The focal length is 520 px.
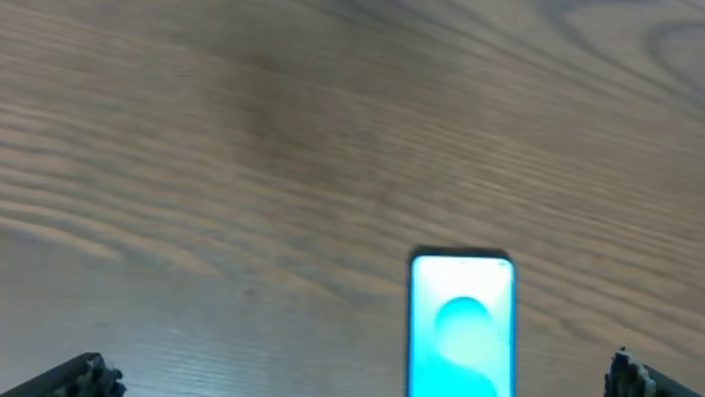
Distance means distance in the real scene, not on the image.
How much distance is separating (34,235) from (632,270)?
1.354 ft

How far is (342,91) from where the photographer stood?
1.184ft

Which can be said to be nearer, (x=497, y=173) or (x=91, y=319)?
(x=91, y=319)

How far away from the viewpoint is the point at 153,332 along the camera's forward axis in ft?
1.040

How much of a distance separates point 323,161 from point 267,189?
1.66 inches

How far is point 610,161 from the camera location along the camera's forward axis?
1.294 ft

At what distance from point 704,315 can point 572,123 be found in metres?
0.184

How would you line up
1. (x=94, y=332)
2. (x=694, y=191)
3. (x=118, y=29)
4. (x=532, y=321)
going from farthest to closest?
(x=694, y=191), (x=532, y=321), (x=118, y=29), (x=94, y=332)

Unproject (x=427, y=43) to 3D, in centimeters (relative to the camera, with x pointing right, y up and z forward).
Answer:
(5.5, 11.3, 37.8)

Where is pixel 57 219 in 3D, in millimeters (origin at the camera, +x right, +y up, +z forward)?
(-179, -13, 316)

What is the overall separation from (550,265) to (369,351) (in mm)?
147

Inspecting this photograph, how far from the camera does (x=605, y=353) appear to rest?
0.371 meters

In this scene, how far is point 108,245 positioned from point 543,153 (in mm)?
307

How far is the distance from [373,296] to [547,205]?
0.483 feet

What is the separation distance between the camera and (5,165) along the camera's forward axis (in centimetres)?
31.6

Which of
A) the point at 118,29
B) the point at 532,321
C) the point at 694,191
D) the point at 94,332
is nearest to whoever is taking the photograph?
the point at 94,332

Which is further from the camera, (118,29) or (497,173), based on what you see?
(497,173)

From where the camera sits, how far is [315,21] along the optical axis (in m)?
0.365

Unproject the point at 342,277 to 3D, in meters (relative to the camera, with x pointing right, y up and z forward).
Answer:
(-0.007, -0.052, 0.343)

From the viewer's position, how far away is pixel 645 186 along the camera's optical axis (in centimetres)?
39.7

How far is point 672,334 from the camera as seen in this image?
1.258 ft

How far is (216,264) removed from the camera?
1.081ft

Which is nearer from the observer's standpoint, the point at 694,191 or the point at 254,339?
the point at 254,339
